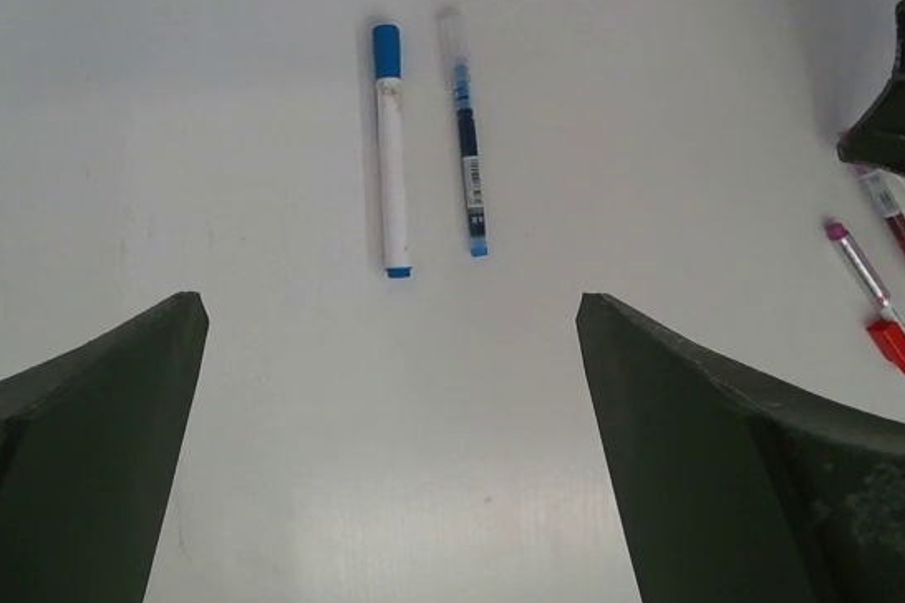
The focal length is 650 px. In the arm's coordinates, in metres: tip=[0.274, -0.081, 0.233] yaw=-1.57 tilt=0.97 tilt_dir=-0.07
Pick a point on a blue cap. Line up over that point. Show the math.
Blue cap: pixel (385, 35)
Going straight down, the gripper lands at: (353, 297)
Error right in the picture ≈ 0.018 m
Error up in the picture ≈ 0.148 m
Picture right, in the arm's axes = (cos(yaw), sin(yaw)) = (cos(-1.57), sin(-1.57)) = (0.001, -1.000)
Picture up, in the arm's axes = (-sin(yaw), cos(yaw)) = (1.000, 0.001)
Move = error right × picture right + error up × picture up = 0.018 × (0.001, -1.000) + 0.148 × (1.000, 0.001) = (0.148, -0.018) m
Target = tip + move = (0.274, -0.081) + (0.148, -0.018) = (0.422, -0.099) m
Length of the move = √(0.148² + (-0.018)²) = 0.149 m
Already lined up (within 0.02 m)? 0.149 ≥ 0.02, so no
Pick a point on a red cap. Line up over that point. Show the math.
Red cap: pixel (890, 335)
Going straight down, the gripper lands at: (353, 297)
Error right in the picture ≈ 0.328 m
Error up in the picture ≈ -0.026 m
Picture right, in the arm's axes = (cos(yaw), sin(yaw)) = (cos(-1.57), sin(-1.57)) = (0.001, -1.000)
Picture up, in the arm's axes = (-sin(yaw), cos(yaw)) = (1.000, 0.001)
Move = error right × picture right + error up × picture up = 0.328 × (0.001, -1.000) + (-0.026) × (1.000, 0.001) = (-0.026, -0.328) m
Target = tip + move = (0.274, -0.081) + (-0.026, -0.328) = (0.248, -0.409) m
Length of the move = √((-0.026)² + (-0.328)²) = 0.329 m
Already lined up (within 0.02 m)? 0.329 ≥ 0.02, so no
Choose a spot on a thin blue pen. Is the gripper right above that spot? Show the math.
Thin blue pen: pixel (451, 24)
Going straight down, the gripper lands at: (353, 297)
Error right in the picture ≈ 0.058 m
Error up in the picture ≈ 0.161 m
Picture right, in the arm's axes = (cos(yaw), sin(yaw)) = (cos(-1.57), sin(-1.57)) = (0.001, -1.000)
Picture up, in the arm's axes = (-sin(yaw), cos(yaw)) = (1.000, 0.001)
Move = error right × picture right + error up × picture up = 0.058 × (0.001, -1.000) + 0.161 × (1.000, 0.001) = (0.161, -0.058) m
Target = tip + move = (0.274, -0.081) + (0.161, -0.058) = (0.435, -0.139) m
Length of the move = √(0.161² + (-0.058)²) = 0.171 m
Lined up (within 0.02 m)? 0.171 ≥ 0.02, so no
